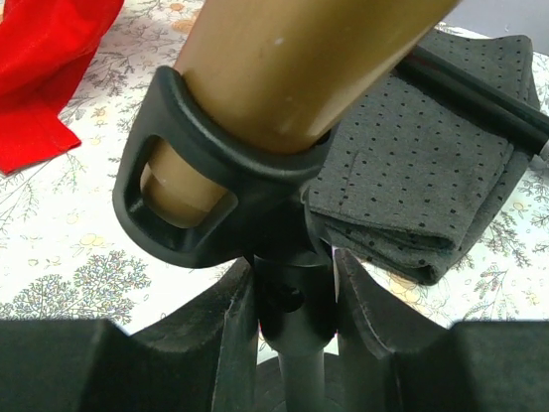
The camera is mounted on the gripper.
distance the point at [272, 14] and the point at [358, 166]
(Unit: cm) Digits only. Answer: 30.4
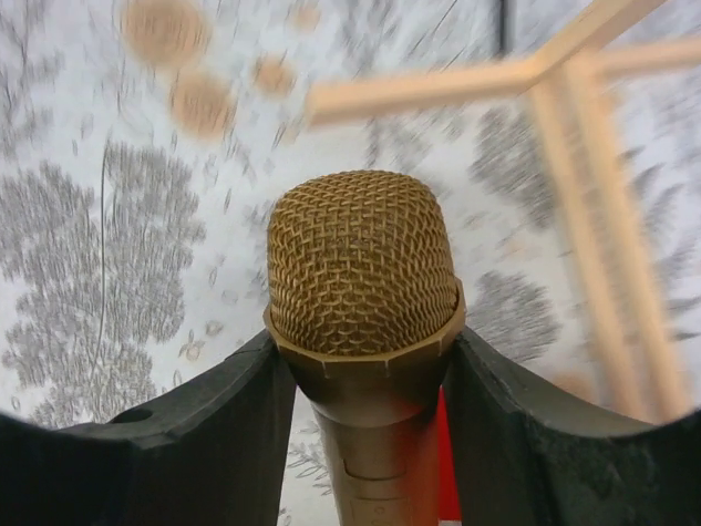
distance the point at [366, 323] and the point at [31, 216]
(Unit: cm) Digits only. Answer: 18.4
